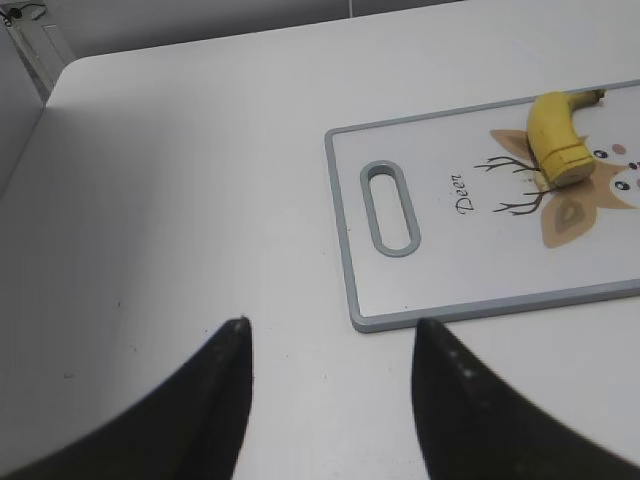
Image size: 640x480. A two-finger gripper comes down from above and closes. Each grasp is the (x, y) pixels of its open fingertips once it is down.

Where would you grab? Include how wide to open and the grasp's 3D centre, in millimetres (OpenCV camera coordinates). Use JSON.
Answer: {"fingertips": [[513, 109], [588, 133]], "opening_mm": 70, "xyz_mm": [212, -98, 464]}

